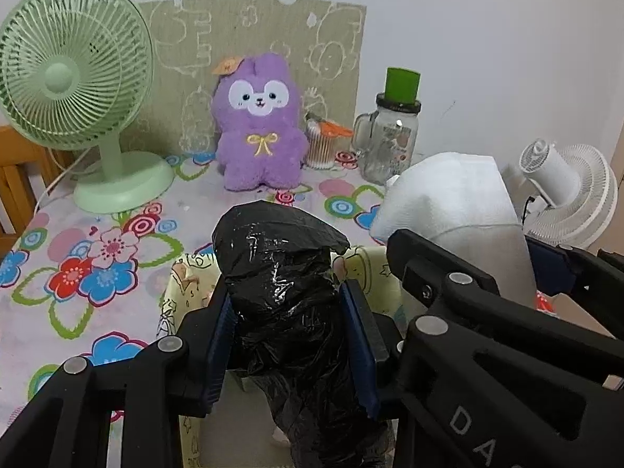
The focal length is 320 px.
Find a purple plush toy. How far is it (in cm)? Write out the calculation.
Pixel: (255, 105)
Opposite edges: (219, 127), (297, 118)
Apparent span = √((297 - 219)² + (127 - 118)²) = 79 px
Actual span ≈ 12.0 cm
Depth = focal length · actual span / apparent span = 320 · 12.0 / 79 = 48.6 cm
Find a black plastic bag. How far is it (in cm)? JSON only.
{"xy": [272, 250], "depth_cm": 10.5}
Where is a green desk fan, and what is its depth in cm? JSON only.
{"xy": [71, 60], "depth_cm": 26.5}
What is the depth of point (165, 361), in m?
0.07
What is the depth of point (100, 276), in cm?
32.0
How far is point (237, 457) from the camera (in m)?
0.17
